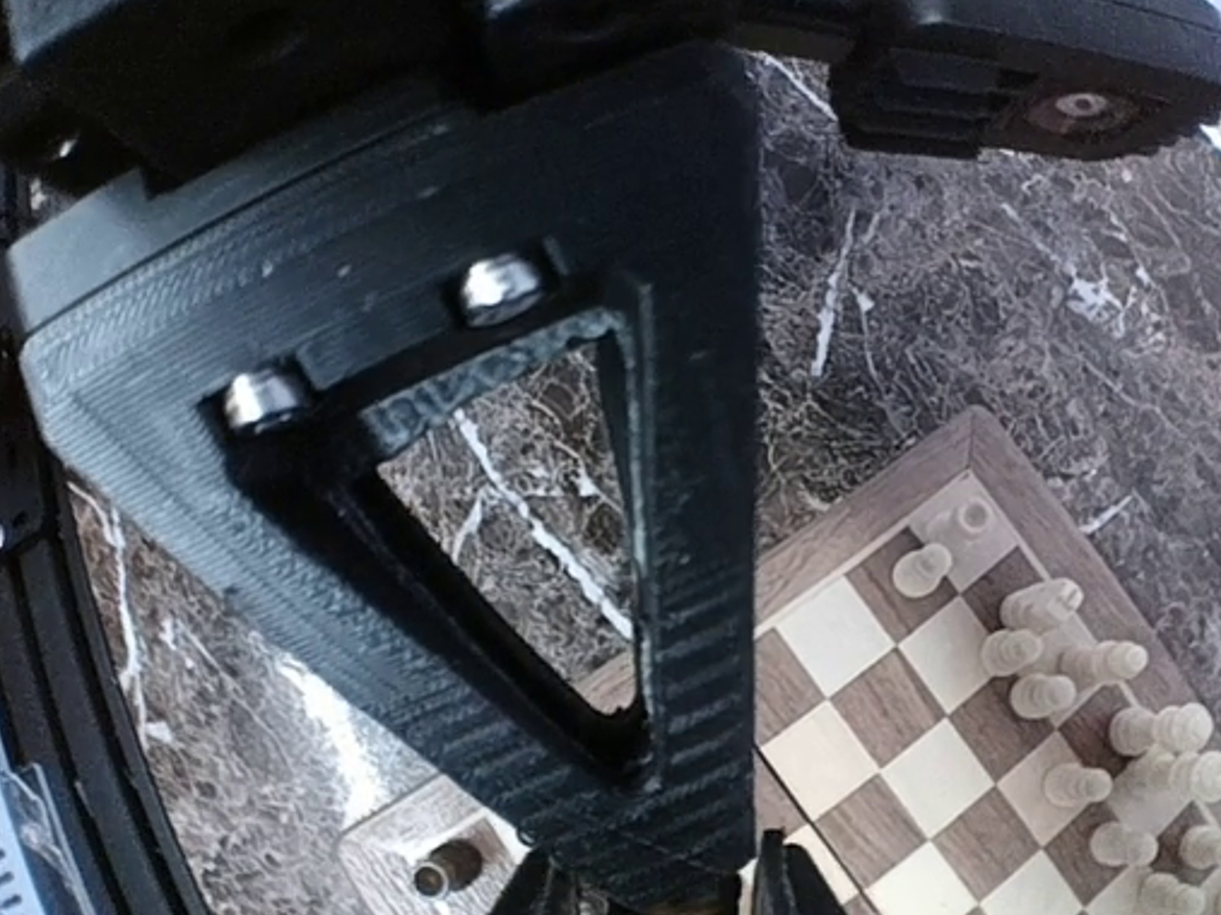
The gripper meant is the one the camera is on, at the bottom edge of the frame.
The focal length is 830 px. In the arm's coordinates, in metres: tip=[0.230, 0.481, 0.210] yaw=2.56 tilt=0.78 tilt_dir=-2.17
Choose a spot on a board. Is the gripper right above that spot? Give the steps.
Board: pixel (904, 771)
Where the gripper would land: (667, 880)
Error right in the image ≈ 0.081 m
Error up in the image ≈ 0.004 m
Image right, in the arm's axes = (cos(yaw), sin(yaw)) = (cos(2.56), sin(2.56)) = (-0.836, 0.549)
Image up, in the arm's axes = (-sin(yaw), cos(yaw)) = (-0.549, -0.836)
Move = error right × image right + error up × image up = 0.081 × (-0.836, 0.549) + 0.004 × (-0.549, -0.836) = (-0.070, 0.041) m
Target = tip + move = (0.230, 0.481) + (-0.070, 0.041) = (0.160, 0.522) m
Length of the move = √((-0.070)² + 0.041²) = 0.081 m
Lined up (within 0.02 m)? 0.081 ≥ 0.02, so no
